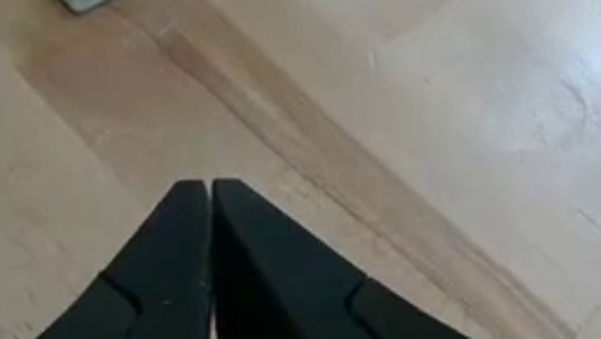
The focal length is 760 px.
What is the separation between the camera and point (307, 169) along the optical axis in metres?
0.20

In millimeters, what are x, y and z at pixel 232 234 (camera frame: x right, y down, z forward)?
(-8, 7, 88)

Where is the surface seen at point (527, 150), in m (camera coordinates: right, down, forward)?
(0.058, -0.006, 0.214)

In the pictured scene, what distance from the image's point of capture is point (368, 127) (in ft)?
0.69

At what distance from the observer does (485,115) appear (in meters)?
0.22

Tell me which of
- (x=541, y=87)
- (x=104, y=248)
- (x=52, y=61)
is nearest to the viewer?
(x=104, y=248)

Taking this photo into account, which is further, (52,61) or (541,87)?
(541,87)

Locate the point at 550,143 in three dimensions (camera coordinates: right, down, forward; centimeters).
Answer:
(6.5, -0.8, 21.7)

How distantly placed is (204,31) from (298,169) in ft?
0.17

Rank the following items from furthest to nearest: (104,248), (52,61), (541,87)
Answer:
(541,87), (52,61), (104,248)

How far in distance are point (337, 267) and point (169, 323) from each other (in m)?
0.02

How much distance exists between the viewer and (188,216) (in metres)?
0.09

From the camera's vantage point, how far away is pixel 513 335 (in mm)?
186

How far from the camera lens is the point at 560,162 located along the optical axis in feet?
0.70

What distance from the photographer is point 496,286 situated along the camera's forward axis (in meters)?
0.19

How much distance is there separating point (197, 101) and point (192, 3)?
0.119 feet

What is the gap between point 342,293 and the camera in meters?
0.07

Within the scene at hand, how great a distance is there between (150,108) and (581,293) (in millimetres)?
112

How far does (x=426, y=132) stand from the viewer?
21.2 cm

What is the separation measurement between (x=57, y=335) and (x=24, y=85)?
146mm

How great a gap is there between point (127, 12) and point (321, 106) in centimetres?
6.2

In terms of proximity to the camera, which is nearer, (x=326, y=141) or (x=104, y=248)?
(x=104, y=248)
